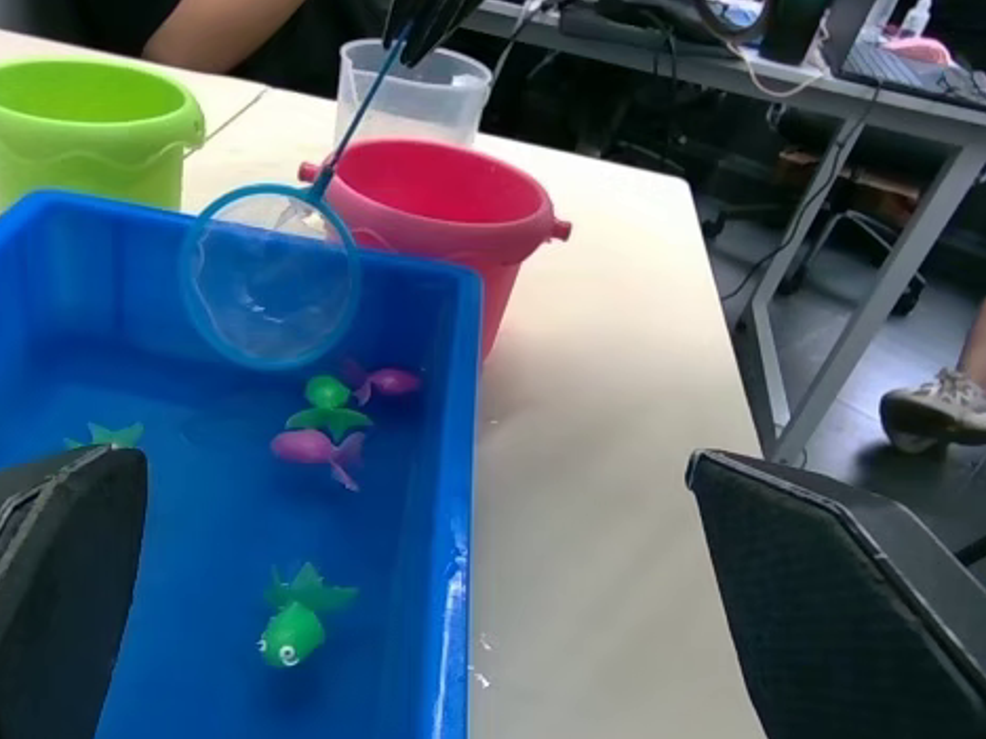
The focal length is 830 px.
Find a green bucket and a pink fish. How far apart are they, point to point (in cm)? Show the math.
Green bucket: at (125, 146), depth ≈ 40.2 cm
Pink fish: at (298, 445), depth ≈ 32.5 cm
Gap in the image plane ≈ 17.1 cm
Depth gap = 40.2 − 32.5 = 7.7 cm
Distance = √(gap in the image plane² + depth gap²) = √(17.1² + 7.7²) = 18.8 cm
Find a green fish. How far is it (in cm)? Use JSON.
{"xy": [293, 634], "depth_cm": 24.7}
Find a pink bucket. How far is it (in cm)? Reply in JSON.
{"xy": [428, 198], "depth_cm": 46.4}
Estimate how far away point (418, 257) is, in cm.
36.1
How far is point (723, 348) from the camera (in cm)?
52.6
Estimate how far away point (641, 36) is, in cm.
102.3
